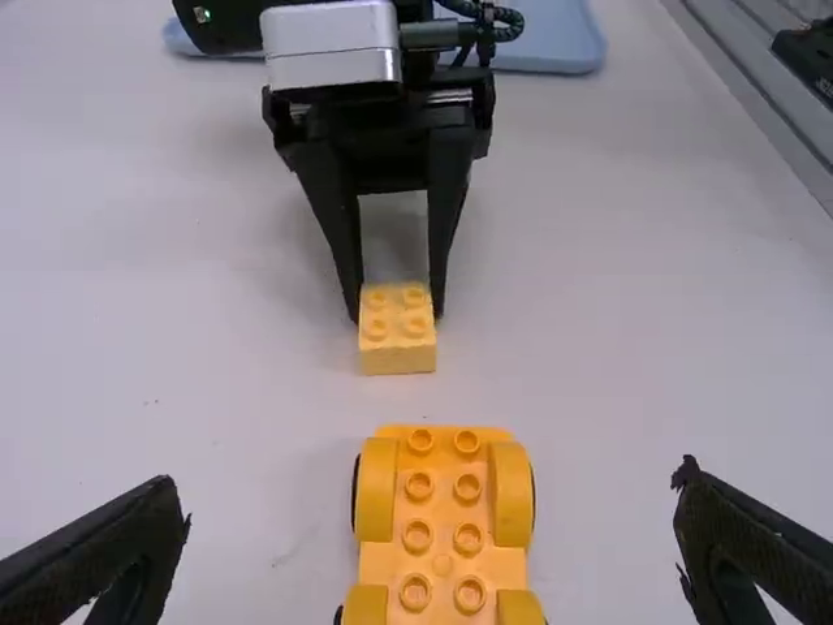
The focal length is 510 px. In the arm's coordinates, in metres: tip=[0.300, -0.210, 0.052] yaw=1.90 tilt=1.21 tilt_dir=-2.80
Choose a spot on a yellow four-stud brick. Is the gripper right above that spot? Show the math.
Yellow four-stud brick: at (398, 349)
Where the gripper would land: (438, 602)
Gap right in the picture ≈ -0.015 m
Gap up in the picture ≈ 0.096 m
Picture right, in the arm's axes = (cos(yaw), sin(yaw)) = (cos(1.90), sin(1.90)) = (-0.323, 0.946)
Picture up, in the arm's axes = (-sin(yaw), cos(yaw)) = (-0.946, -0.323)
Move = gap right × picture right + gap up × picture up = -0.015 × (-0.323, 0.946) + 0.096 × (-0.946, -0.323) = (-0.086, -0.045) m
New position = tip + move = (0.300, -0.210) + (-0.086, -0.045) = (0.214, -0.255) m
Length of the move = √((-0.086)² + (-0.045)²) = 0.097 m
Lined up (within 0.02 m)? 0.097 ≥ 0.02, so no
